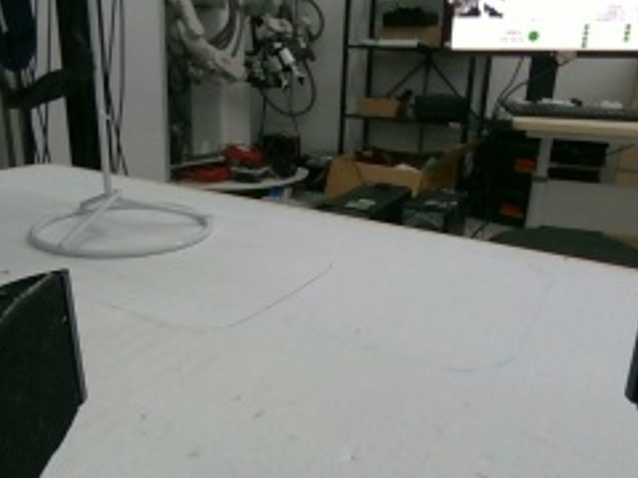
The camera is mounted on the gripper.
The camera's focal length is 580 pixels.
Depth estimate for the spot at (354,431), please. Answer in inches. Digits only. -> 8.5
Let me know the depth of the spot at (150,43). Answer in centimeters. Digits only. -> 211.5
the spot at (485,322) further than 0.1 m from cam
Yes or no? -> Yes
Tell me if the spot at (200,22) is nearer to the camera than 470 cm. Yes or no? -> Yes
